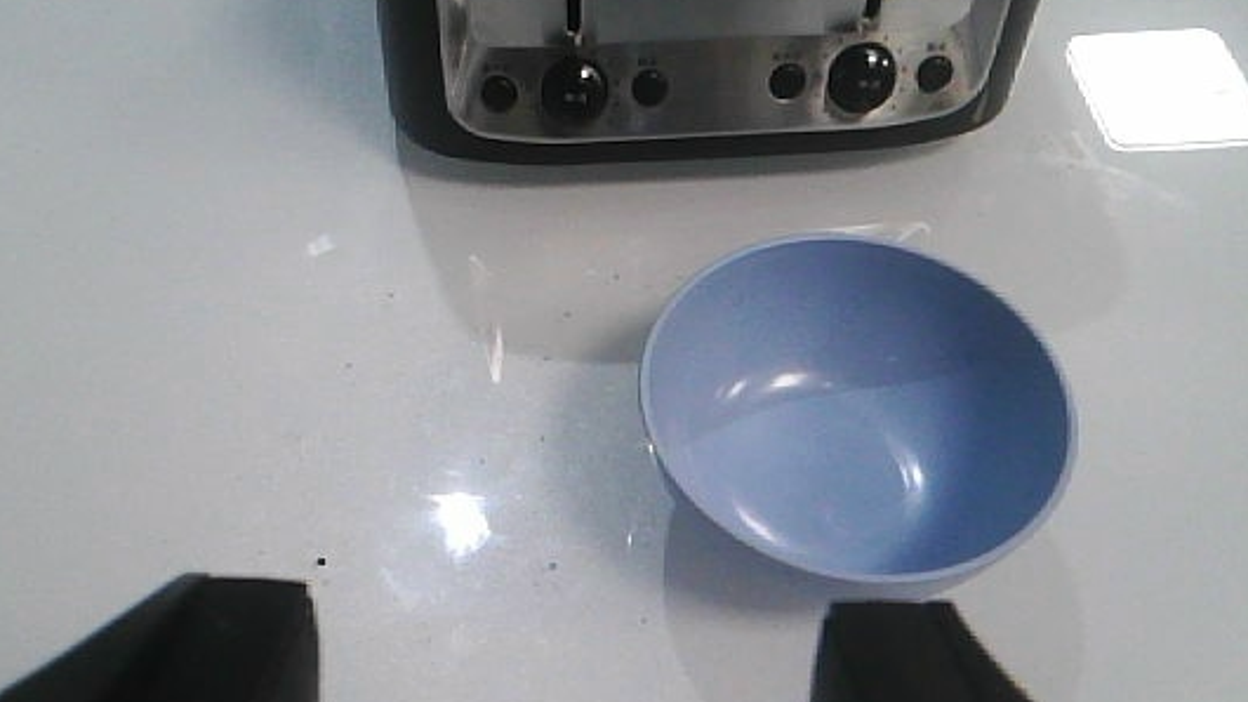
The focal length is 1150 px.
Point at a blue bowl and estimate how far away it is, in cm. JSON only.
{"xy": [851, 406], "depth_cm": 41.9}
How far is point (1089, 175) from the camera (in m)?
0.502
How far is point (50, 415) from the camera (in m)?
0.425
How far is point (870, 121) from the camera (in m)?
0.474
